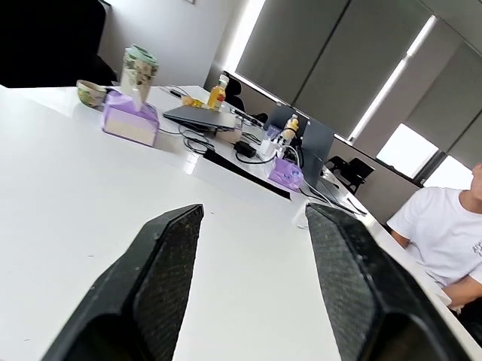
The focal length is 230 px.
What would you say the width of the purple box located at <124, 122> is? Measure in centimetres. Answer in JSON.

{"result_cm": 7.2}

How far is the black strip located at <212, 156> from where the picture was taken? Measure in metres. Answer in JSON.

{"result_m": 0.642}

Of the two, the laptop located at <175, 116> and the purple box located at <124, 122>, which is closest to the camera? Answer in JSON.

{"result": "purple box"}

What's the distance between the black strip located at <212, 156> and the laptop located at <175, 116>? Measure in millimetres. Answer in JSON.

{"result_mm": 238}

